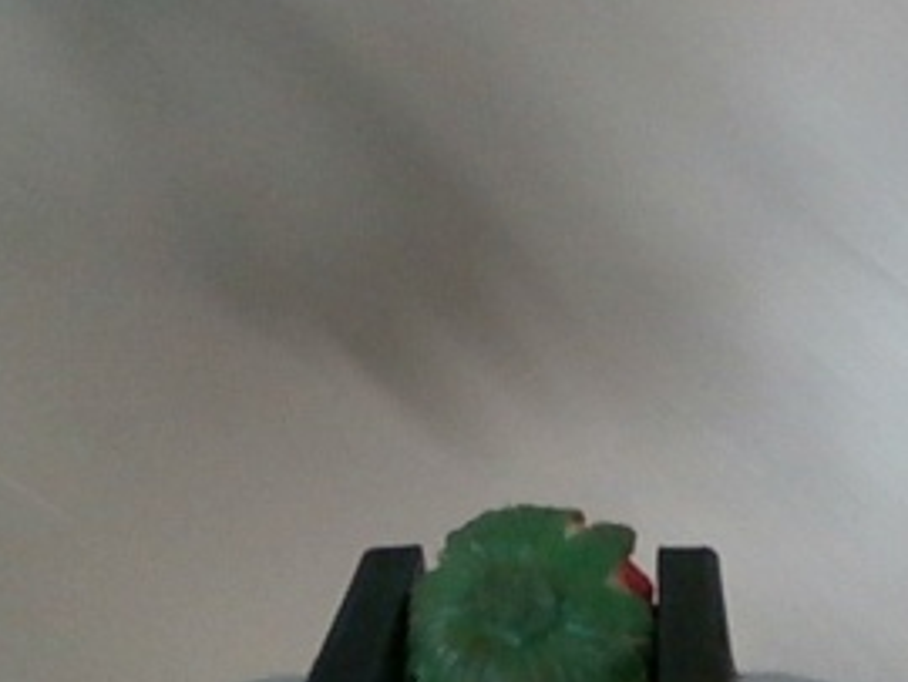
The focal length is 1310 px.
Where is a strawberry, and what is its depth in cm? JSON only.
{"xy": [533, 623], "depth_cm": 13.7}
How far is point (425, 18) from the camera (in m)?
0.240
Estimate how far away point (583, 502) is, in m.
0.243
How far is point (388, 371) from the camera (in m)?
0.243
